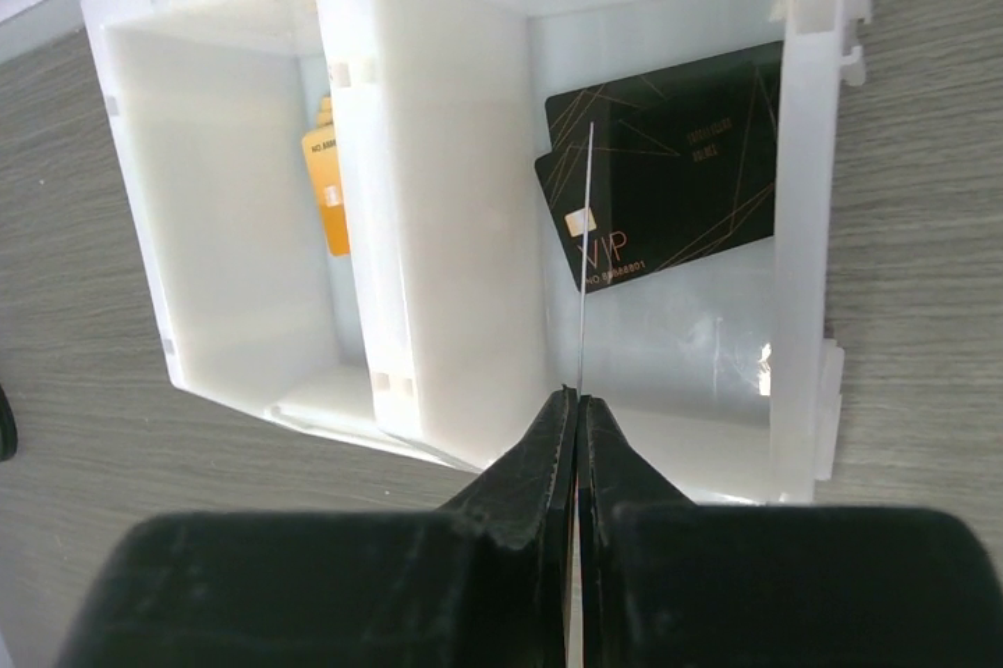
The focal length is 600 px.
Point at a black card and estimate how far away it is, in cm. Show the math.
Pixel: (663, 167)
Edge pixels: (648, 73), (695, 259)
Size in pixels = sqrt((695 - 648)**2 + (259 - 73)**2) = 192 px
Actual size ~ 6.4 cm
Depth = focal length * actual size / size in pixels = 600 * 6.4 / 192 = 20.0 cm
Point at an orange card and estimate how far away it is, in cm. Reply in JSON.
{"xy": [325, 173], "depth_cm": 26.1}
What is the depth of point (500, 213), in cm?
21.0
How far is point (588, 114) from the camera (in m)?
0.210
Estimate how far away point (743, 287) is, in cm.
20.6
